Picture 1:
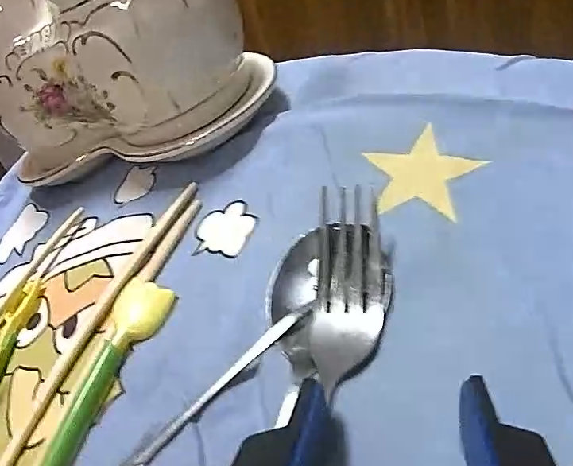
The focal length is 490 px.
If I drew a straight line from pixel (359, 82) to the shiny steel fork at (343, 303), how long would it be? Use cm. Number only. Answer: 14.3
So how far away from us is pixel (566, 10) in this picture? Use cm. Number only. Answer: 84.5
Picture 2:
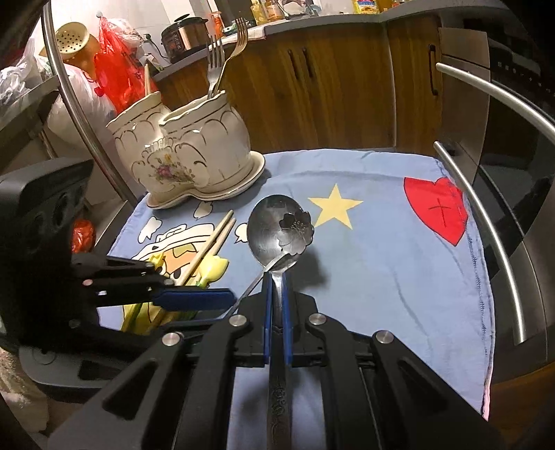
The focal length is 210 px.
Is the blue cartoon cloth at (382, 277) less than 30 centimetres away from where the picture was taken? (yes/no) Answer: yes
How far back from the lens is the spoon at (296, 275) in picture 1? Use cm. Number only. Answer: 17.4
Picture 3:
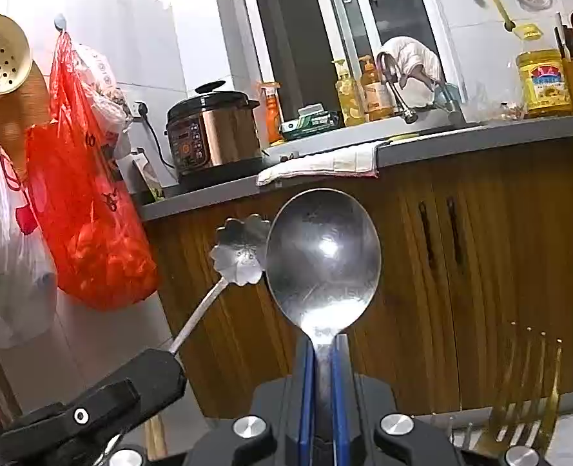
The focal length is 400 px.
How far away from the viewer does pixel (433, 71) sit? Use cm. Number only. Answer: 111.3
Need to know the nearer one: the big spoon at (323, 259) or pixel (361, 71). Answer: big spoon at (323, 259)
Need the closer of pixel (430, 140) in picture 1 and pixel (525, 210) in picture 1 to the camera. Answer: pixel (525, 210) in picture 1
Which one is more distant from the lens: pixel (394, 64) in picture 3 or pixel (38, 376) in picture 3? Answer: pixel (394, 64) in picture 3
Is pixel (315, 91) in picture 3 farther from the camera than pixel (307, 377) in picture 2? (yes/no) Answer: yes
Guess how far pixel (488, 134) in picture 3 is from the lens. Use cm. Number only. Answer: 73.7
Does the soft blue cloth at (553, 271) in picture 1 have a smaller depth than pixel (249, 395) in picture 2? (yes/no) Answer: no
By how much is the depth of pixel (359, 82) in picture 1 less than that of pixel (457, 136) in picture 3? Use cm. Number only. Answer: 50.8
